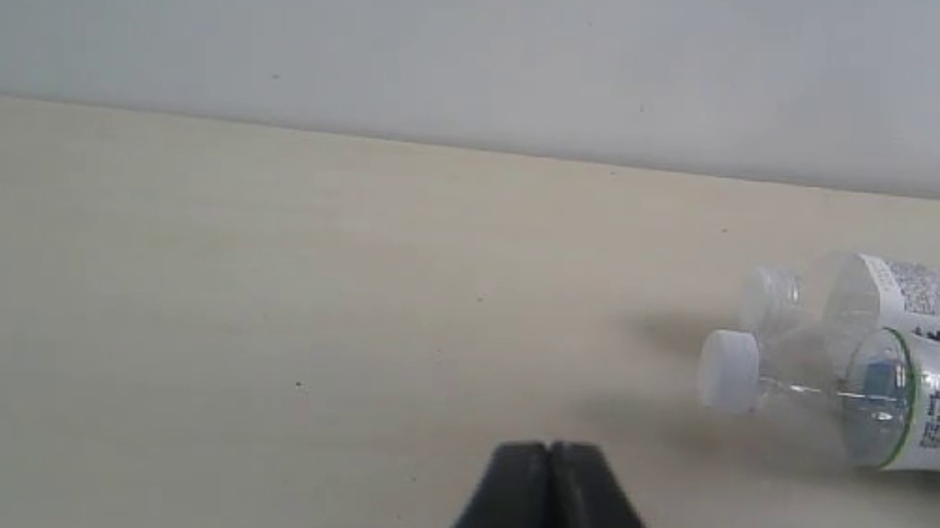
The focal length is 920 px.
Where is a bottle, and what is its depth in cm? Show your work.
Pixel: (914, 401)
Endpoints: (917, 468), (937, 344)
Span in the image = √((937 - 917)² + (468 - 344)²) = 126 px
Actual span ≈ 6.0 cm
Depth = focal length × actual span / span in the image = 920 × 6.0 / 126 = 43.8 cm
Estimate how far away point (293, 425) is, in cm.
40.8
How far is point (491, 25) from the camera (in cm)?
59.7
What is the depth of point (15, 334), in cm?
42.0
